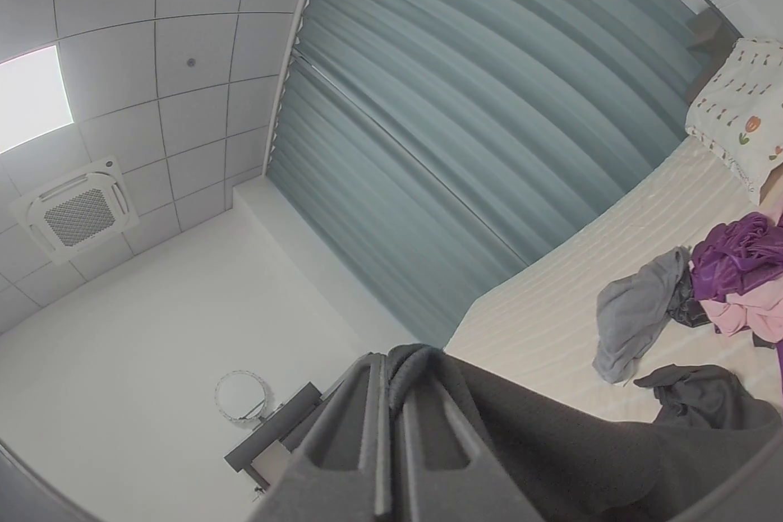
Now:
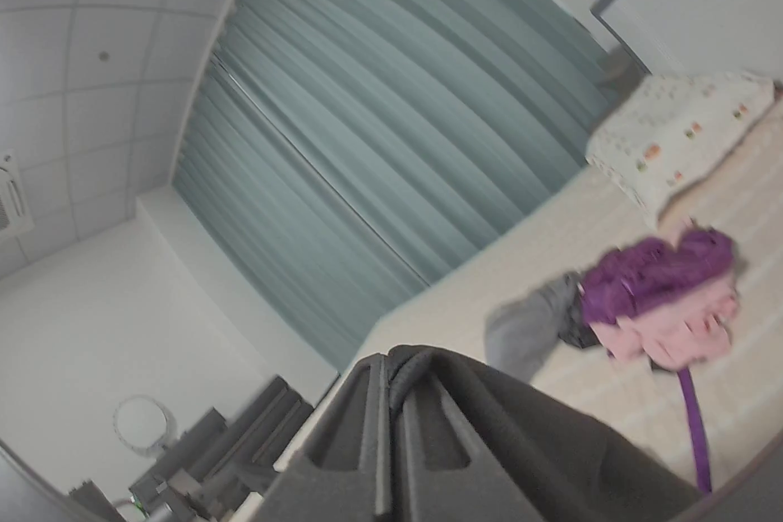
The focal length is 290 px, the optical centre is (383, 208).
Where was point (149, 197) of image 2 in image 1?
[245, 188]
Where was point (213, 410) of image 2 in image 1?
[310, 385]
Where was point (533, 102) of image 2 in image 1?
[627, 71]
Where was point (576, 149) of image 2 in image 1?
[674, 120]
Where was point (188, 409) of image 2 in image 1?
[286, 384]
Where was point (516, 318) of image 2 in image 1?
[629, 295]
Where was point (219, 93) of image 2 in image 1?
[305, 85]
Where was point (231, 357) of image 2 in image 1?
[327, 334]
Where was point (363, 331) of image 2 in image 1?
[458, 313]
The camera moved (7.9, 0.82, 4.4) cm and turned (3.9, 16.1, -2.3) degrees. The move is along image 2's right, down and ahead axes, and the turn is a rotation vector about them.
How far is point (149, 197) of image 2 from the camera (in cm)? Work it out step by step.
In image 1: (245, 188)
Lens distortion: too large to triangulate
Depth by eye ~ 263.2 cm
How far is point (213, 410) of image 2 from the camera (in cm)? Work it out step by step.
In image 1: (310, 385)
Lens distortion: too large to triangulate
Depth by eye ~ 188.8 cm
